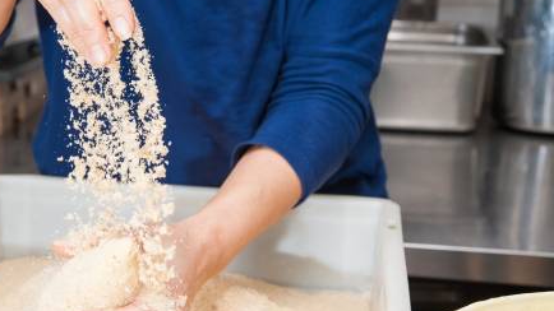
The physical width of the metal container @ column 433, row 77 comes out to 24 cm.
The metal container @ column 433, row 77 has a depth from the camera of 215 cm.
